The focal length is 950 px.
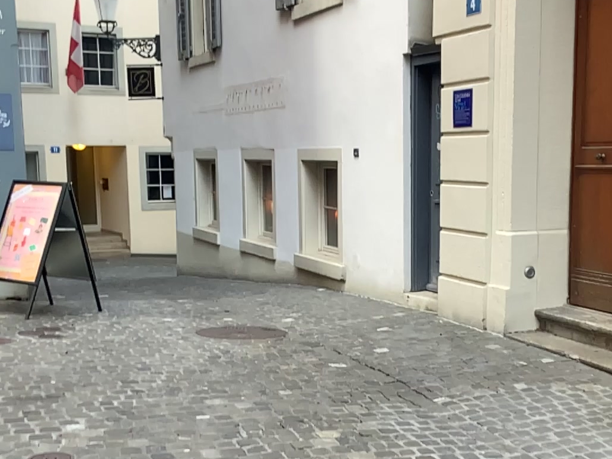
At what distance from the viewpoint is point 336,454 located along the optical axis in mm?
4121

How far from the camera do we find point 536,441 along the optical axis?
173 inches

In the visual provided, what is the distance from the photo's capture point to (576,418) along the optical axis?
476 centimetres

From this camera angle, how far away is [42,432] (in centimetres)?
424
